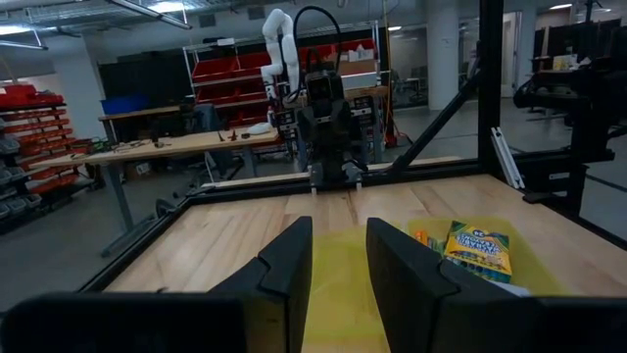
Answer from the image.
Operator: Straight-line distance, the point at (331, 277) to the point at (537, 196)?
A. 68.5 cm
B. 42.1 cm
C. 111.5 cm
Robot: B
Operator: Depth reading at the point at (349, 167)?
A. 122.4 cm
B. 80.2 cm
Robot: B
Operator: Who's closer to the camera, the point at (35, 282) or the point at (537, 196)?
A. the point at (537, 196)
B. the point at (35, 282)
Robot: A
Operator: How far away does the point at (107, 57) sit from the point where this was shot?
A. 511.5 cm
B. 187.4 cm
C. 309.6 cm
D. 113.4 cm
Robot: A
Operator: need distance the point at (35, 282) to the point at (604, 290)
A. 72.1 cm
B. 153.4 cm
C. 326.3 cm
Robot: C
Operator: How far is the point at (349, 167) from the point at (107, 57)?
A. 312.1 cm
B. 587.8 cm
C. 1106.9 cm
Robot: B
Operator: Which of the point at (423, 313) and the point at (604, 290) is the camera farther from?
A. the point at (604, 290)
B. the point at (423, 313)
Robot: A
